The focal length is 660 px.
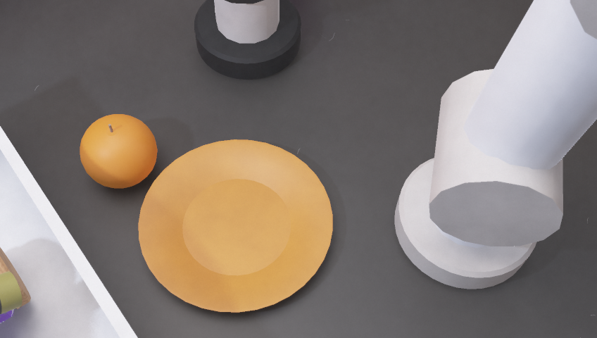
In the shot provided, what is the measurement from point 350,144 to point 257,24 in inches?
6.39

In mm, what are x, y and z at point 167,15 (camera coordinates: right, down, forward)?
(-159, -186, 796)

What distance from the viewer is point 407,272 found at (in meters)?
0.63

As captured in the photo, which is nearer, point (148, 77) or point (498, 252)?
point (498, 252)

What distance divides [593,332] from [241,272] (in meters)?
0.33

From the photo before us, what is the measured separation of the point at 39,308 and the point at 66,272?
0.04 metres

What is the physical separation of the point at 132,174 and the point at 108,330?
14.5 cm

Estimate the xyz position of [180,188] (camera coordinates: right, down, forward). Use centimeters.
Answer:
(-11.8, 1.9, 65.6)

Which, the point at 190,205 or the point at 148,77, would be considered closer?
the point at 190,205

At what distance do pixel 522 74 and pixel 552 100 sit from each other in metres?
0.03

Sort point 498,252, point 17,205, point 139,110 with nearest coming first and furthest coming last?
point 498,252
point 17,205
point 139,110

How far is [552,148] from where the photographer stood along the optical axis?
0.46 meters

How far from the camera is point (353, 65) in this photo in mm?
762

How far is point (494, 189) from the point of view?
48.9 centimetres

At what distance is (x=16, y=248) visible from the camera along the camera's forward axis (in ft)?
2.05

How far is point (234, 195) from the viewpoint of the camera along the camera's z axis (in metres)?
0.66

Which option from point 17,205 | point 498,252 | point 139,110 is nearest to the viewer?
point 498,252

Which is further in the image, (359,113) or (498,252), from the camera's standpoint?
(359,113)

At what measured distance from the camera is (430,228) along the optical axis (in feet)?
2.01

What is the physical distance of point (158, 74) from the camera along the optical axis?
29.37 inches

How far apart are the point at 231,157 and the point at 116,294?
176 millimetres

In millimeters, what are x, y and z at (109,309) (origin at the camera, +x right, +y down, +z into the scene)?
(-136, 101, 475)

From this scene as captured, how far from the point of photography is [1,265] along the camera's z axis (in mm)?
541
